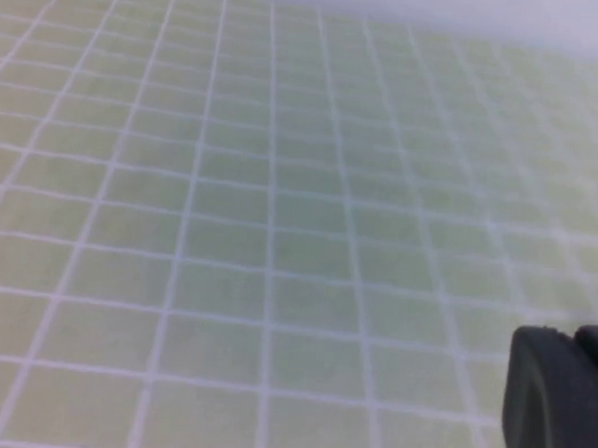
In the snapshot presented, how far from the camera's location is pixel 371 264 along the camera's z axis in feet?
1.267

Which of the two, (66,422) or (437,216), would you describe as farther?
(437,216)

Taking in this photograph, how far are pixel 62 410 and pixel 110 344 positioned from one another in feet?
0.128

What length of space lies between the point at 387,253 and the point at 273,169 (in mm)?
97

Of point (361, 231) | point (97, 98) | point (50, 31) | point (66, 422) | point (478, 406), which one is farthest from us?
point (50, 31)

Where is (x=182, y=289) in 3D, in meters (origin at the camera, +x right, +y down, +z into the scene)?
(-0.057, 0.032, 0.337)

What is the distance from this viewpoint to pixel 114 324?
310mm

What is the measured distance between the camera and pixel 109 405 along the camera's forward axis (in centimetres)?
27.5

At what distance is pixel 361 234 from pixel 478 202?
105mm

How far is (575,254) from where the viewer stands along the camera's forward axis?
1.437 ft

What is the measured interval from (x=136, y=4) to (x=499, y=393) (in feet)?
1.588

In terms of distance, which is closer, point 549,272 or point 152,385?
point 152,385

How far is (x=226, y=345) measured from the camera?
0.314 metres

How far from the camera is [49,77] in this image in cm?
48.7

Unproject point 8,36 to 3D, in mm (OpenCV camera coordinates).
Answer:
(-219, -142, 529)

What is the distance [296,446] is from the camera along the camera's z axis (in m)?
0.279

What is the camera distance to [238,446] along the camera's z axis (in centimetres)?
27.2

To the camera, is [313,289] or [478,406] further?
[313,289]

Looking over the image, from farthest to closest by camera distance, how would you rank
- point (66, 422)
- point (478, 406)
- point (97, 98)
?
point (97, 98) > point (478, 406) > point (66, 422)

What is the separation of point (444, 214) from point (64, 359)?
0.255 metres

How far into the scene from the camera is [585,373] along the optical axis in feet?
0.307

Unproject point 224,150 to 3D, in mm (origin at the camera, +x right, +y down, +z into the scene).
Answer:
(-49, -48, 453)

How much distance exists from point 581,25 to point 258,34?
0.358 metres
